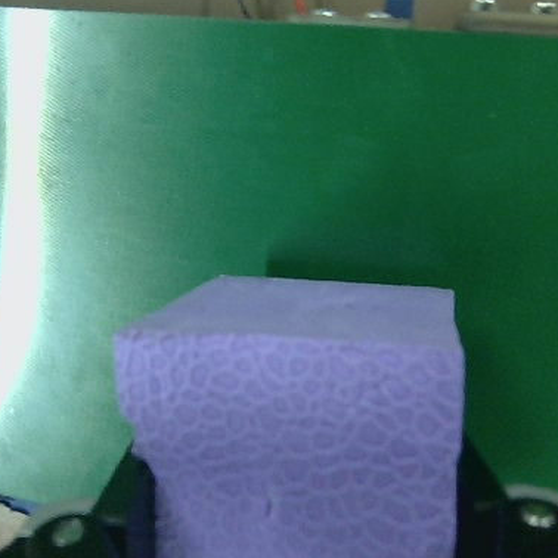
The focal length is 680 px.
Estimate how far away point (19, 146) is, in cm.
20.0
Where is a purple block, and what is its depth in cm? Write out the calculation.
Pixel: (294, 406)
Edge pixels: (127, 417), (461, 417)
Span in the image = 461 - 127 = 334 px
Real span ≈ 6.1 cm
Depth = focal length × real span / span in the image = 680 × 6.1 / 334 = 12.4 cm
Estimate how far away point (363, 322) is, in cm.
13.5
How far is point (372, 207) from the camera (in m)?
0.18
